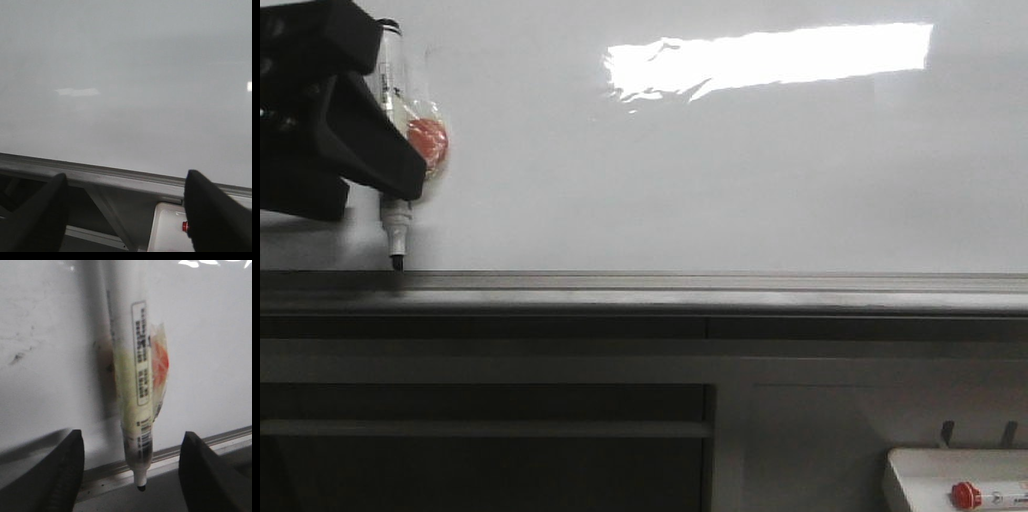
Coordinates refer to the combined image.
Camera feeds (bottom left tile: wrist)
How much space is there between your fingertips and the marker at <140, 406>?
2.3cm.
